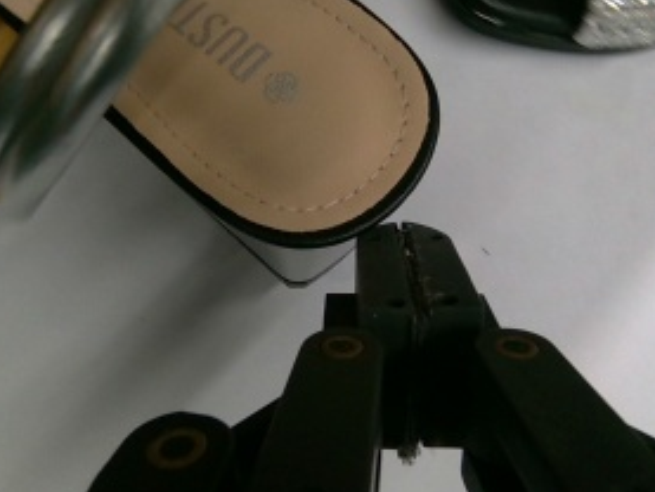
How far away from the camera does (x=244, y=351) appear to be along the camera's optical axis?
16.1 centimetres

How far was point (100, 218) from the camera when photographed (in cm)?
16.1

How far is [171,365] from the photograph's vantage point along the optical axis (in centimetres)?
15.9

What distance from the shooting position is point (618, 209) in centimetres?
17.8

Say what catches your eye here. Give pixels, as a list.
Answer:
- silver strap (55, 65)

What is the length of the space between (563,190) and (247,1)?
0.128 metres

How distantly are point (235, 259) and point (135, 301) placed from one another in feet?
0.106

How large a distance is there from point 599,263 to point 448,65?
0.088 meters

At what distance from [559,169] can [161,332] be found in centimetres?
14.4

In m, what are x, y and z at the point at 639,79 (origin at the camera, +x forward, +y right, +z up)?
(0.183, 0.116, 0.062)

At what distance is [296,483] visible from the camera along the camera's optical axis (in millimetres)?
51

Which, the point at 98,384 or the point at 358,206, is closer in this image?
the point at 358,206

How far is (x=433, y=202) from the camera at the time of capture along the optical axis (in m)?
0.171

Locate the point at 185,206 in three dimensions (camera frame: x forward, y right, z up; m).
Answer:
(0.164, -0.044, 0.012)

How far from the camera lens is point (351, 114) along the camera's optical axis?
0.098m

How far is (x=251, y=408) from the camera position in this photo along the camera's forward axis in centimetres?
16.0

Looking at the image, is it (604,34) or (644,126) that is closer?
(604,34)

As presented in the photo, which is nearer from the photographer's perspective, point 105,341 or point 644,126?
point 105,341
